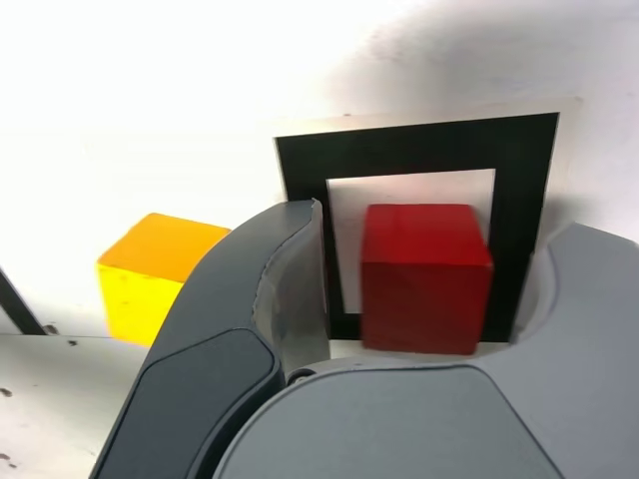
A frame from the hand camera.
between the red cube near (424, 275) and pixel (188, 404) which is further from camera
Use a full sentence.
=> Given the red cube near (424, 275) and pixel (188, 404), the farther one from the lens is the red cube near (424, 275).
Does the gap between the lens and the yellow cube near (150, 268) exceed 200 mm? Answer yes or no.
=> no
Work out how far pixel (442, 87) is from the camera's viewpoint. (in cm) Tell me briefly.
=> Pixel (442, 87) sits 12.8 cm from the camera.
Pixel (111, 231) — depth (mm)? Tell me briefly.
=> In camera coordinates, pixel (111, 231) has a depth of 185 mm.
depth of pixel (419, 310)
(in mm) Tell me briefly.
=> The z-distance from the camera to pixel (419, 310) is 124 mm.
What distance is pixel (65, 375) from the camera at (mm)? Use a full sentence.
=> In this image, the depth of pixel (65, 375) is roughly 260 mm.
